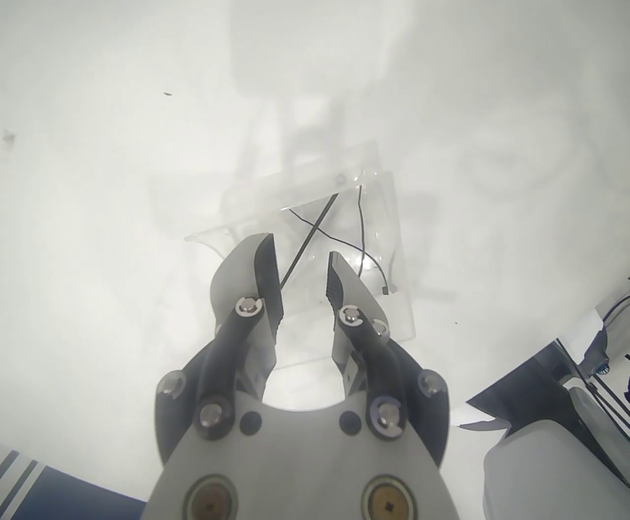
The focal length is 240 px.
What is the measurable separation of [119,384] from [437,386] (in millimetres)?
281

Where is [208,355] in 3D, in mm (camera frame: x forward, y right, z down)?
(75, -32, 31)

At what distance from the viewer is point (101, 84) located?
11.3cm

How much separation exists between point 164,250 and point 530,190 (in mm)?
234

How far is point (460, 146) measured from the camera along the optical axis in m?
0.125

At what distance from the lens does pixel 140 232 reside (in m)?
0.150

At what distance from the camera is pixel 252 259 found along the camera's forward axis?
0.106 metres

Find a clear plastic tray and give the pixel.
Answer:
(393,305)

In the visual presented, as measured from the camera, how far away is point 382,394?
6.3cm

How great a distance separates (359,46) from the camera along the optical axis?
10.7cm

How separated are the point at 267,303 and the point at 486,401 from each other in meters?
0.920

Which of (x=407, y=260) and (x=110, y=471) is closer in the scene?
(x=407, y=260)

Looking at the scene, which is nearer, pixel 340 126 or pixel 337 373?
pixel 340 126

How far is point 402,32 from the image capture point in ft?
0.340

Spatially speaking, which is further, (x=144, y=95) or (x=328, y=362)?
(x=328, y=362)

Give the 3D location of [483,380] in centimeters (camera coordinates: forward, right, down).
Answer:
(21.3, 16.8, 11.4)

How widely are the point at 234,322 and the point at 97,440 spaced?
0.368 meters

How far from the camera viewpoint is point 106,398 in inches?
9.06
